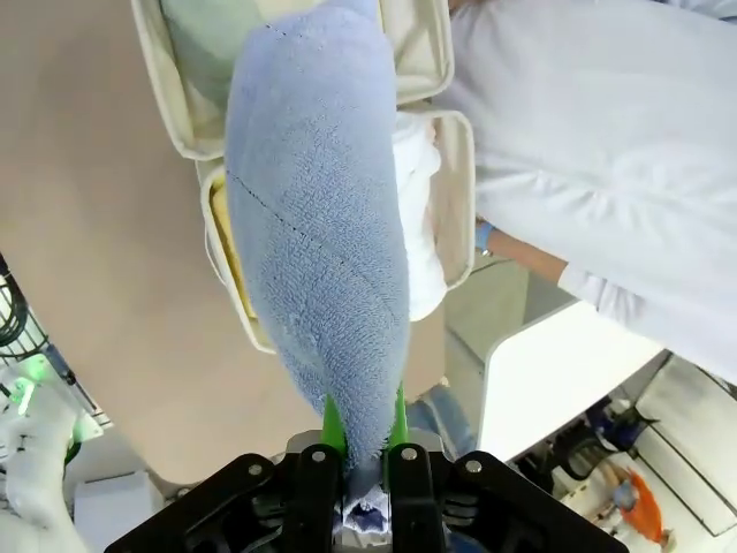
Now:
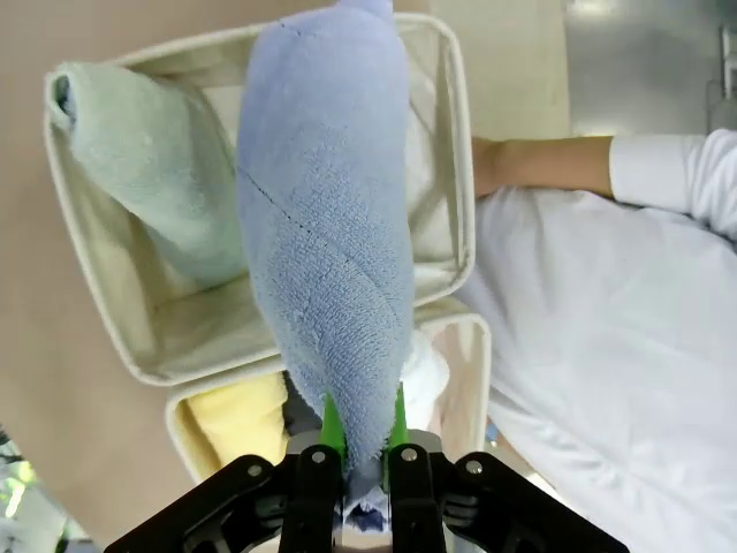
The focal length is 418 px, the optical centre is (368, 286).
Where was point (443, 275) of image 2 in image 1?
[428, 83]
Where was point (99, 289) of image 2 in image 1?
[156, 75]
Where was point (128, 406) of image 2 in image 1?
[148, 241]
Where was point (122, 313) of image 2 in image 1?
[170, 101]
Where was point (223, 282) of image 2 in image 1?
hidden
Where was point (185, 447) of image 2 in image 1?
[214, 231]
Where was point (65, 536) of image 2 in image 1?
[76, 438]
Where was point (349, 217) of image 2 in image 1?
moved
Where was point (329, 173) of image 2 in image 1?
moved
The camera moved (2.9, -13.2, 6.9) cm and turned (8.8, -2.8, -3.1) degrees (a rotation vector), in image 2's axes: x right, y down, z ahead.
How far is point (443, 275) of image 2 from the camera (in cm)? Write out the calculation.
In image 1: (428, 83)
Lens distortion: too large to triangulate
Estimated depth ≈ 34.2 cm
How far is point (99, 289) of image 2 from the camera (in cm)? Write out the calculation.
In image 1: (156, 75)
Lens distortion: too large to triangulate
Estimated depth ≈ 23.0 cm
